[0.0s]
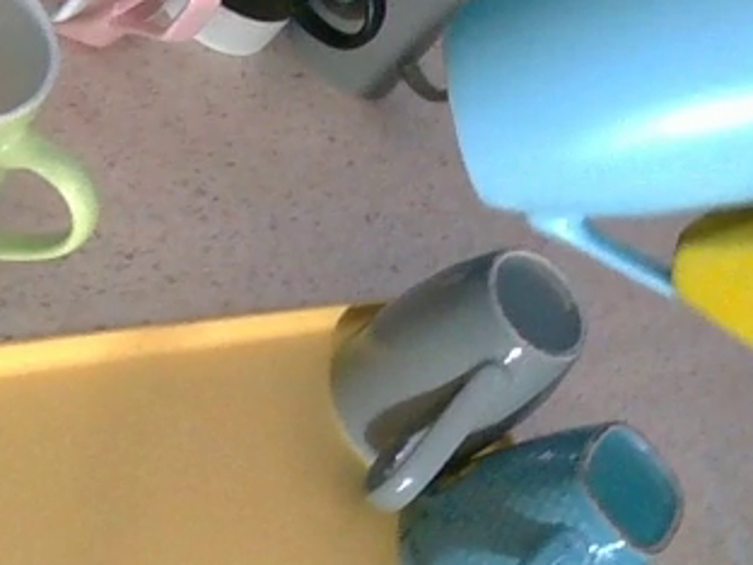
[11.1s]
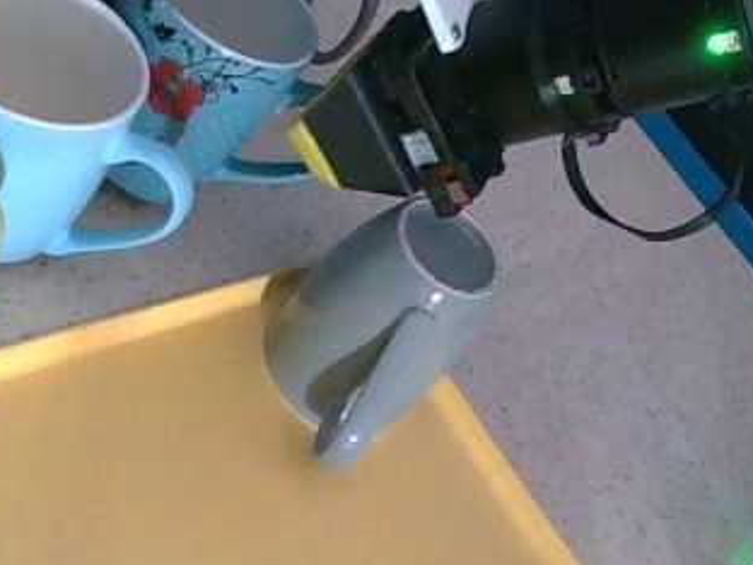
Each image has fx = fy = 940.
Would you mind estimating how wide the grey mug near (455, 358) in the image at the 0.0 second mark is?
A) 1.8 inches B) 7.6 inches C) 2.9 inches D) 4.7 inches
C)
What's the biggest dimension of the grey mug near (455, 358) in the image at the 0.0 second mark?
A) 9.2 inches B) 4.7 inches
B)
